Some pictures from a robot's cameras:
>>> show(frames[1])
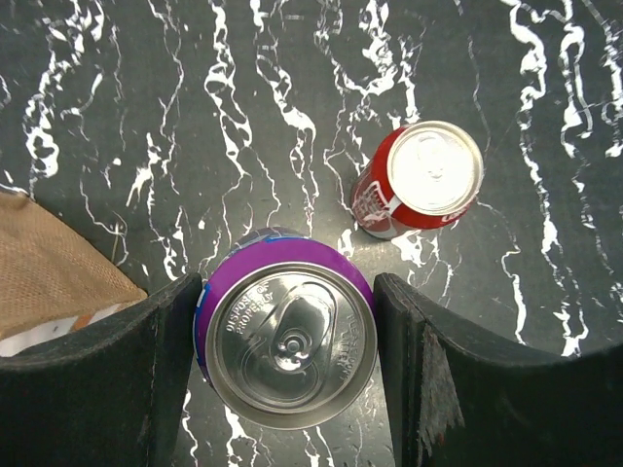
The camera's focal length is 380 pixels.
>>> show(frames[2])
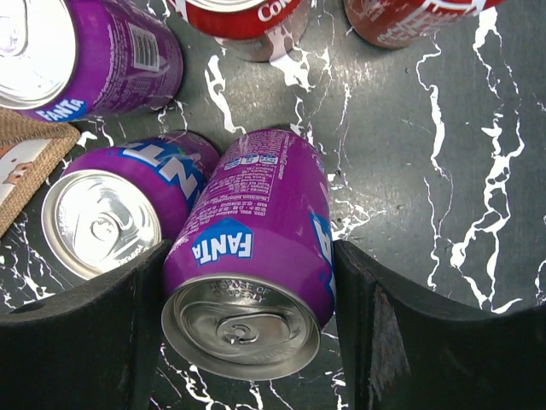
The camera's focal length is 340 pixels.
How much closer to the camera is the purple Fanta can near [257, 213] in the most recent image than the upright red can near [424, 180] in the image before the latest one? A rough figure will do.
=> 4 inches
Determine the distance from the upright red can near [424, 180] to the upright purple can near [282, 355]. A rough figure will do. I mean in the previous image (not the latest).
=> 5 inches
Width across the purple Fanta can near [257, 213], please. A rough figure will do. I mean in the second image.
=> 2 inches
